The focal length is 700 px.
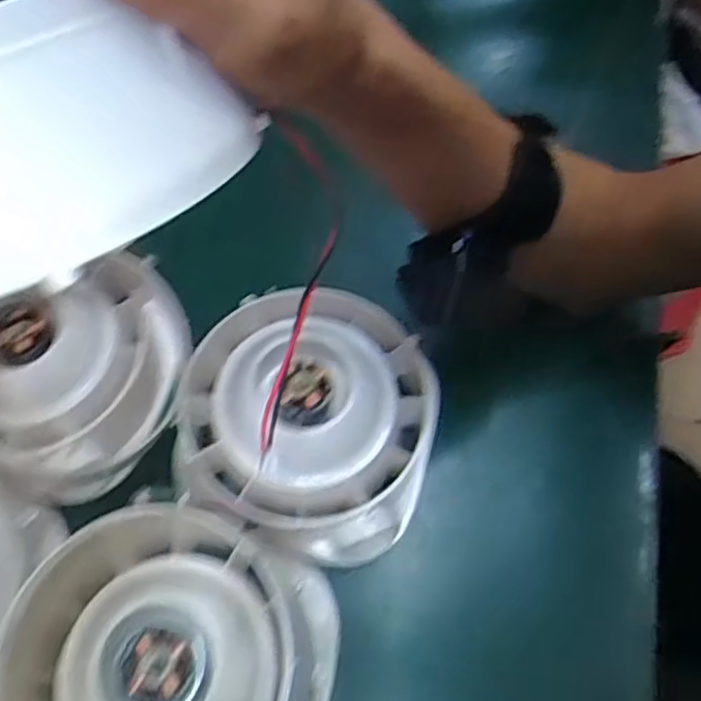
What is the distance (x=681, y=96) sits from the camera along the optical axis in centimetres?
71.7

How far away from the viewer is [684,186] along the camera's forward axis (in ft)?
1.130

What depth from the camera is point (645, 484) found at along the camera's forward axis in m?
0.393

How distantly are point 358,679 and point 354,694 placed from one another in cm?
1.2

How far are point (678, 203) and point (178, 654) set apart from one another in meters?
0.308

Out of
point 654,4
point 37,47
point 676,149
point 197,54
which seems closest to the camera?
point 37,47

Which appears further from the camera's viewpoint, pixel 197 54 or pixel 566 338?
pixel 566 338

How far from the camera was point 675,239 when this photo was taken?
35.5cm

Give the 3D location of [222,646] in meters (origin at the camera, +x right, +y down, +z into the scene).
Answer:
(-0.055, 0.125, 0.303)

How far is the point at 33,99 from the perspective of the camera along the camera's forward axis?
13.1cm

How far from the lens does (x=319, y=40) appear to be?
0.173 metres

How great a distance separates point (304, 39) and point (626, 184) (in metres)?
0.236

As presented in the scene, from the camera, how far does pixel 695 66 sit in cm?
68.2

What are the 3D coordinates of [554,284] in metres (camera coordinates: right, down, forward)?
(0.109, -0.036, 0.384)

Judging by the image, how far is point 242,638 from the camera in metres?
0.307

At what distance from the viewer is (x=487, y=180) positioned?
29.5 cm

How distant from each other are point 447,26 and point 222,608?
1.757 ft

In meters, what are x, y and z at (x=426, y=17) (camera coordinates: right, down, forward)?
(0.068, -0.301, 0.619)

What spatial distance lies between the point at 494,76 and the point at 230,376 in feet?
1.474

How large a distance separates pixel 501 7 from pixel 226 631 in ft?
1.807

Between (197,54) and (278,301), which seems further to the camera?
(278,301)

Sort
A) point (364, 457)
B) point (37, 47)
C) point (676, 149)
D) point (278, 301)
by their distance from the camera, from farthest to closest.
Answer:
point (676, 149)
point (278, 301)
point (364, 457)
point (37, 47)

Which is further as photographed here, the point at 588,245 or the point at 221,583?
the point at 588,245
